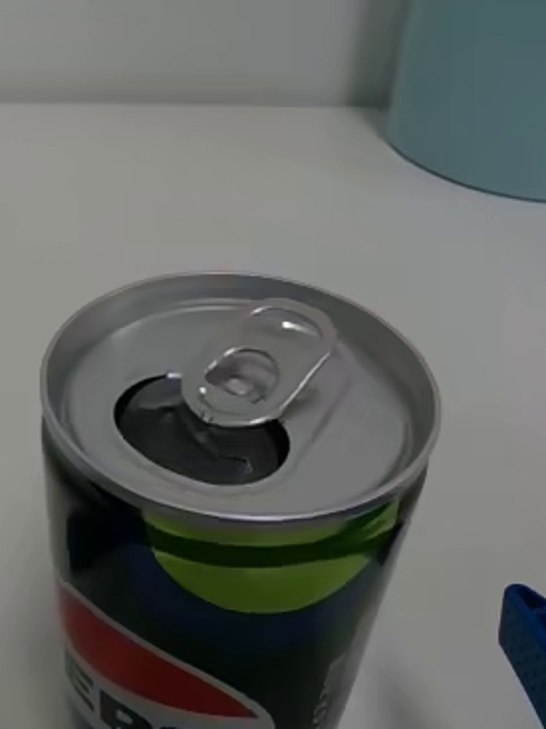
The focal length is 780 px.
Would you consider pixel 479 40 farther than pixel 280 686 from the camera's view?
Yes

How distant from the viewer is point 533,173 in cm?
42.0

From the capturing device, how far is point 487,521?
0.736ft

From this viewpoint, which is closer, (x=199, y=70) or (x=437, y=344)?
(x=437, y=344)

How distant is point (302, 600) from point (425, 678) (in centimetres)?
10.2

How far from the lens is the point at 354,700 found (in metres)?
0.17

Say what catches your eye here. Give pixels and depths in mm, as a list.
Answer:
- small dark aluminum can (241, 571): 88 mm

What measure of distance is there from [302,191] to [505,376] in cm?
16.8

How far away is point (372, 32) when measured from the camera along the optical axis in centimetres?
50.4

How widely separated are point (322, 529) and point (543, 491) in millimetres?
168

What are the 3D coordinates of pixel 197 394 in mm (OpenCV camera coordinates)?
(-10, 4, 103)

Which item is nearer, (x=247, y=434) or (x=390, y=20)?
(x=247, y=434)

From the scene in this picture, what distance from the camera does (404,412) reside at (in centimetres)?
10.5

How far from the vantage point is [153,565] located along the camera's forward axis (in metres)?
0.09

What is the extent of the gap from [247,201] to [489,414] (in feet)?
0.59

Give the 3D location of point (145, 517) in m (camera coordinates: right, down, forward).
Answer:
(-0.014, 0.017, 0.086)

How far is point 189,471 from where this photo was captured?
9.3cm

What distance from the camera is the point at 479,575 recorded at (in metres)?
0.21
